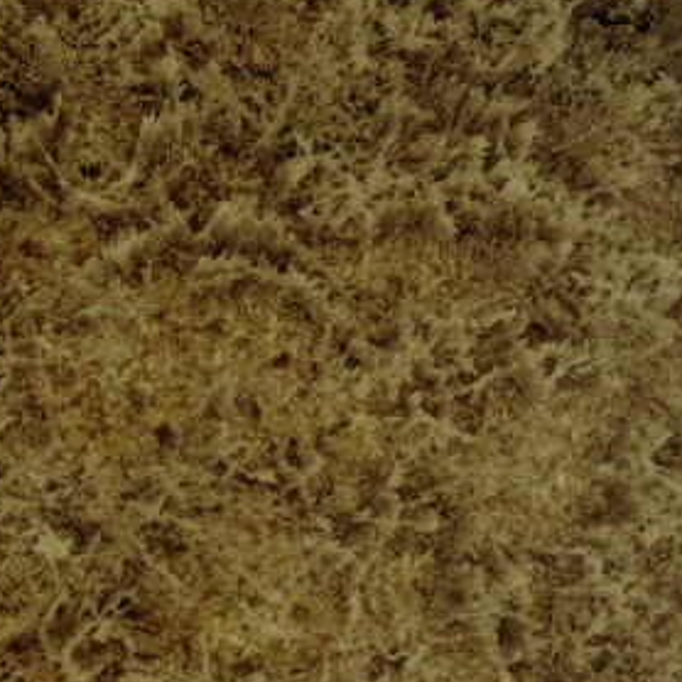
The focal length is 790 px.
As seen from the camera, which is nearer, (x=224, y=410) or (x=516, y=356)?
(x=224, y=410)

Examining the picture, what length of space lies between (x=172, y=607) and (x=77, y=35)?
222cm

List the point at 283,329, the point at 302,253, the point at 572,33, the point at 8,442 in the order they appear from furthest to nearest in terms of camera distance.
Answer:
the point at 572,33, the point at 283,329, the point at 302,253, the point at 8,442

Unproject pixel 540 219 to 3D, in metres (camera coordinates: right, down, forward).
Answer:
(0.99, -0.60, 3.73)

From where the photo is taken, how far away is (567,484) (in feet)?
12.3

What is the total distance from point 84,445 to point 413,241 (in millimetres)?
1609

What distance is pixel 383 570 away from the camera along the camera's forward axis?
3459mm

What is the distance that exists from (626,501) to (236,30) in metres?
2.92

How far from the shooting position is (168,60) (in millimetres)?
3396

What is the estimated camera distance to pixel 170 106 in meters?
3.47

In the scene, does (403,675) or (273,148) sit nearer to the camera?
(403,675)

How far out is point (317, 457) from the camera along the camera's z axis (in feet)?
10.8

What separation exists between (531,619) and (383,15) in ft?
9.17

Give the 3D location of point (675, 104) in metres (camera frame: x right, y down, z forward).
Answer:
(1.89, -1.34, 4.05)

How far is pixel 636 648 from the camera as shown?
124 inches

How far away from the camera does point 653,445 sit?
3697 mm

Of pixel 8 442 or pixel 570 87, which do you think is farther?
pixel 570 87

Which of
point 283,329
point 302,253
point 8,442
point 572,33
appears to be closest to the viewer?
point 8,442

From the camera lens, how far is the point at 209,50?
12.2 feet

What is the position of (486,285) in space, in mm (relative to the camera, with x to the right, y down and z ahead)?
(737, -281, 3841)

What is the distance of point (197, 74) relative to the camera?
3.48 m

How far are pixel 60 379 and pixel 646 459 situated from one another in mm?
2430

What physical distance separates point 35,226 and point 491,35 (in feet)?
7.30
